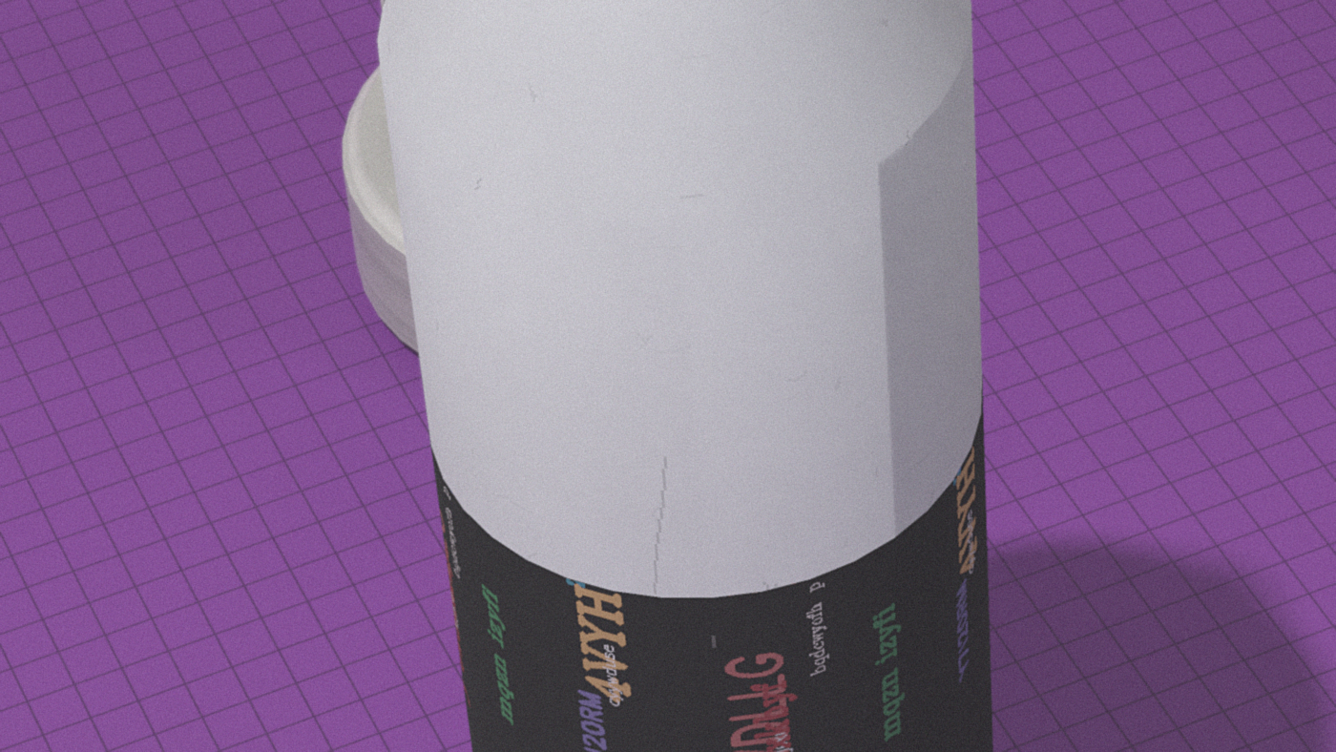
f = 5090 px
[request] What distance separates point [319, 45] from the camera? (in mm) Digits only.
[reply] 1114
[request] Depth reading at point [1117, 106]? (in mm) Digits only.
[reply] 1083
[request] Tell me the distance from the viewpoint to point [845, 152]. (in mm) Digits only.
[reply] 724
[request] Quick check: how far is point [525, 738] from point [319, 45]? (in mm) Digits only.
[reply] 330
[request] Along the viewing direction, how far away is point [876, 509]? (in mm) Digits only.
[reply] 774
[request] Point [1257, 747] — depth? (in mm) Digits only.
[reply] 951
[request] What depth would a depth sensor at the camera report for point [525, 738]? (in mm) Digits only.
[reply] 817
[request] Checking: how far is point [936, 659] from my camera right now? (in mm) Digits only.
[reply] 809
